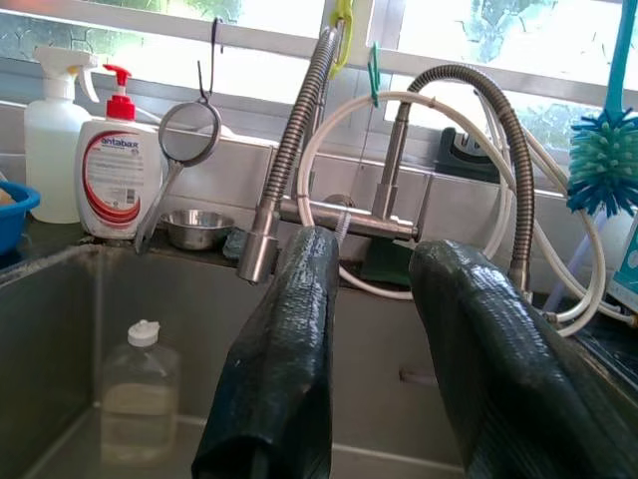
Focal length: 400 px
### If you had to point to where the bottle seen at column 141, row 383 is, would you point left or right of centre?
Left

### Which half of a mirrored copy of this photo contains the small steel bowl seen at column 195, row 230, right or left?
Right

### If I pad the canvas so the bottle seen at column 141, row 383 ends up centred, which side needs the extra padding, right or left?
Left

